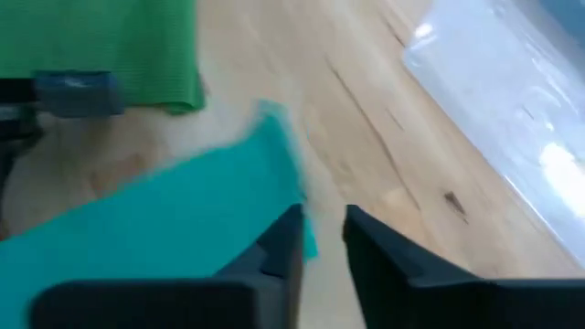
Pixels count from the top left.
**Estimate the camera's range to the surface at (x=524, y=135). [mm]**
223

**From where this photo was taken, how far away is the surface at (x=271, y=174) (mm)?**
186

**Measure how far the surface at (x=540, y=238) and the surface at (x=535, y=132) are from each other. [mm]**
82

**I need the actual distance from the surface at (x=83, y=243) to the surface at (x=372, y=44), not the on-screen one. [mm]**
232

